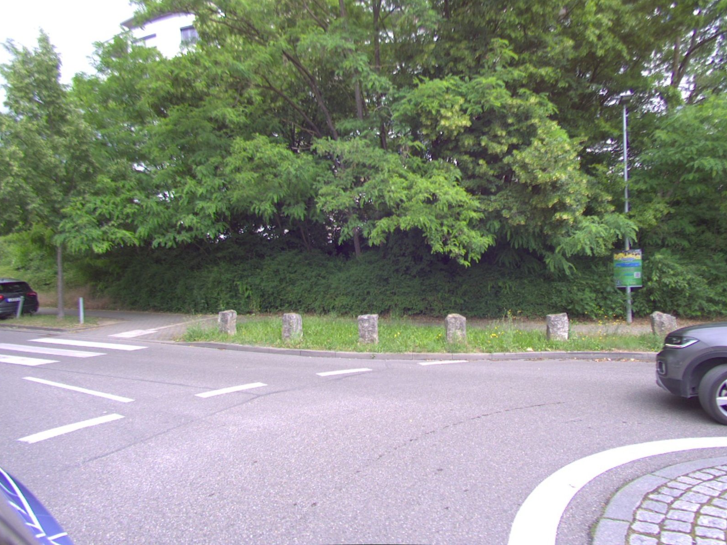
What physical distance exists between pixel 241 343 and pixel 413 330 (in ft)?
13.2

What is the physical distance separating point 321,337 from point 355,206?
3.58 meters

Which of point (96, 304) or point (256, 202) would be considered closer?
point (256, 202)

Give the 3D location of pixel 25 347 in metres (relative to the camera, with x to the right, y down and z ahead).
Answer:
(-8.05, 1.74, 11.13)

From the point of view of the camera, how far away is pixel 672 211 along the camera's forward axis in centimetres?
1144

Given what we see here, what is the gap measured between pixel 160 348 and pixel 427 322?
715 cm

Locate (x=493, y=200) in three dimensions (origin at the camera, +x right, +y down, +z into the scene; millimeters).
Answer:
(3246, -1735, 11199)

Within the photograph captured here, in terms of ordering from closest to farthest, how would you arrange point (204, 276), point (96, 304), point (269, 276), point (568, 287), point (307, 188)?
point (568, 287), point (307, 188), point (269, 276), point (204, 276), point (96, 304)

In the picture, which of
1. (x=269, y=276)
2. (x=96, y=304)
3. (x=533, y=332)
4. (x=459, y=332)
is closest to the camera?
(x=459, y=332)

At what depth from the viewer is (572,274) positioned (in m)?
12.6

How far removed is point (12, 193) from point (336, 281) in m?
9.36

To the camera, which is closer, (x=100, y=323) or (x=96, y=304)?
(x=100, y=323)

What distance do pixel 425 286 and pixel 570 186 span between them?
5.20 meters

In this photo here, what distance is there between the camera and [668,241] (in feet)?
41.0

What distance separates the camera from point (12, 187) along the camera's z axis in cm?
1295

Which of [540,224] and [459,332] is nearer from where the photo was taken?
[459,332]

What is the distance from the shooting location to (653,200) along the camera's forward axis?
13.0 metres

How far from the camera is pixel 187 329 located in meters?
13.3

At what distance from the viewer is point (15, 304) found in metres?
15.8

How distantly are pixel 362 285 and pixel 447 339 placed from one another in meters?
5.59

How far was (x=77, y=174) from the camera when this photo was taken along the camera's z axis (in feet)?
47.4

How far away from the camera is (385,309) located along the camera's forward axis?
14.1 m

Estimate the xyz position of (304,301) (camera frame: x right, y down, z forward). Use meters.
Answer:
(-1.95, 0.92, 15.07)
